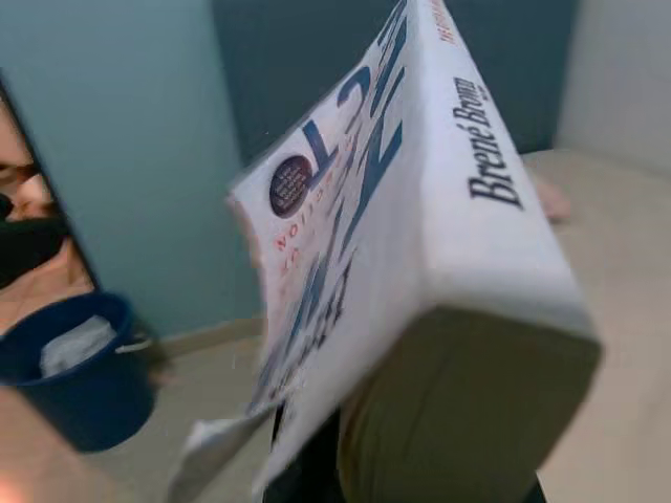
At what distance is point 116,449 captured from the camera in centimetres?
99.1

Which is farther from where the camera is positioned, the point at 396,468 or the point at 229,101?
the point at 229,101

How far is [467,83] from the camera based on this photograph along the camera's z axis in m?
0.087

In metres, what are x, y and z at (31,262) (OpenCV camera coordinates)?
(-0.171, 0.009, 0.235)

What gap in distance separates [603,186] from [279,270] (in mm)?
1007

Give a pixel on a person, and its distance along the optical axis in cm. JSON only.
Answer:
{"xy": [21, 232], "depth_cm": 22.4}

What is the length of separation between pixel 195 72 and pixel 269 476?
3.300 ft

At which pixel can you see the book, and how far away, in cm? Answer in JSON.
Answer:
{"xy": [419, 210], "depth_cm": 5.4}

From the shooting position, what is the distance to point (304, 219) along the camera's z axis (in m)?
0.169

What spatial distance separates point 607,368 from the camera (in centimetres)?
52.4

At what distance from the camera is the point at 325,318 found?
0.273 feet

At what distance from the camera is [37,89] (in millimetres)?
875

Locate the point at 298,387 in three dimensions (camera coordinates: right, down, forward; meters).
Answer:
(-0.008, 0.026, 0.079)

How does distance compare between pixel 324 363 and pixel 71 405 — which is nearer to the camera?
pixel 324 363

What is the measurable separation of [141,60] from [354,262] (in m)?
1.003

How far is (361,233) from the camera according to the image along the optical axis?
8.2 cm

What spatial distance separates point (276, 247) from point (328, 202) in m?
0.044

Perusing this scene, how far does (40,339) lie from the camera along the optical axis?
3.308 feet
